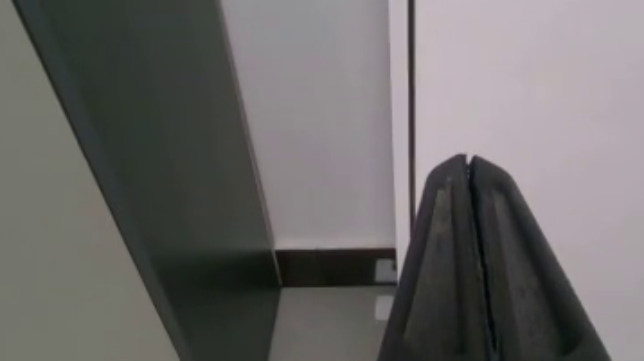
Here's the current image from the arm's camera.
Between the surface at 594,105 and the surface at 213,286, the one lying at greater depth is the surface at 213,286.
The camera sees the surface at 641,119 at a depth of 29 centimeters.
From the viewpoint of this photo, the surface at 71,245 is 38 centimeters away.
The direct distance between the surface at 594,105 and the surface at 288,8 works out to 33 centimeters.
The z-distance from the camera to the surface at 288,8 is 54 centimeters.
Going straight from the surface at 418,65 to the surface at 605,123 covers 11 centimeters.
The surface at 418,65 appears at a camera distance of 28 centimeters.
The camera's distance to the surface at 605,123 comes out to 29 centimeters.
